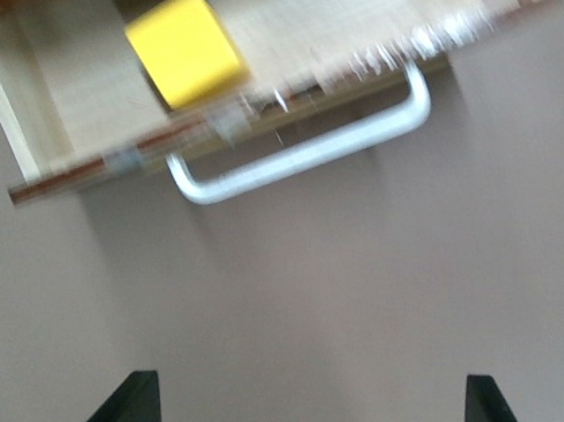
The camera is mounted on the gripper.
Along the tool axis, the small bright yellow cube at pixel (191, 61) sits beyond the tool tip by 15.7 centimetres.
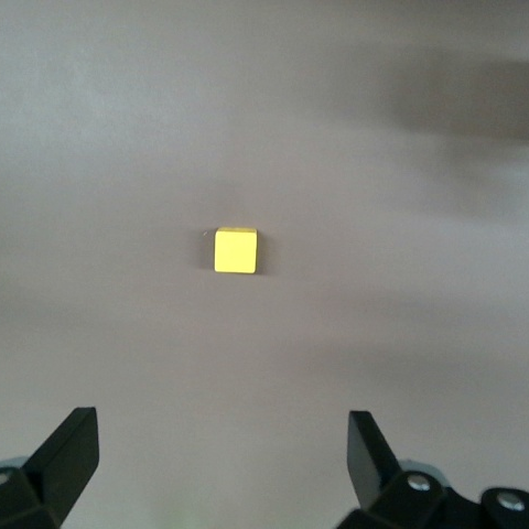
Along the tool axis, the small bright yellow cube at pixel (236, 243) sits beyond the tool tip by 36.0 centimetres.
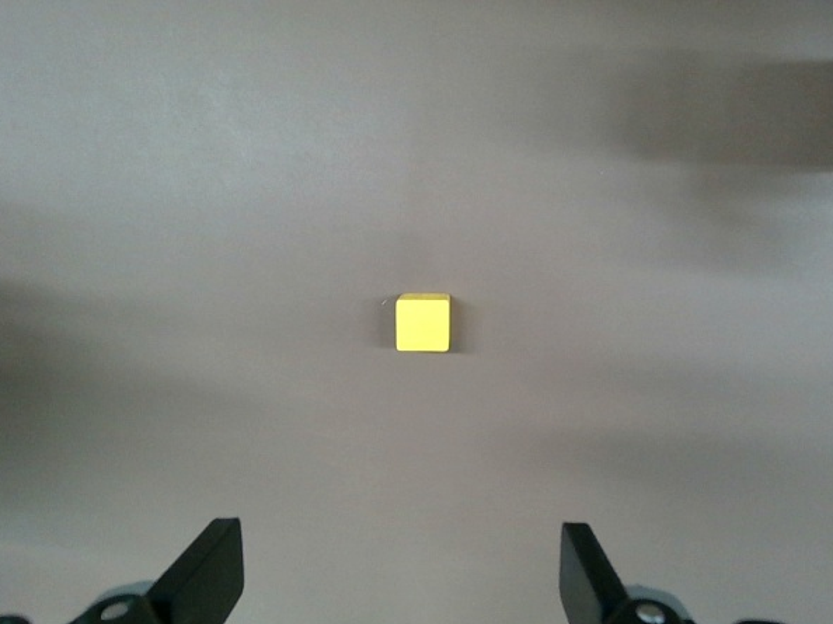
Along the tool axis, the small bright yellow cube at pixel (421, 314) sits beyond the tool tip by 35.3 centimetres.
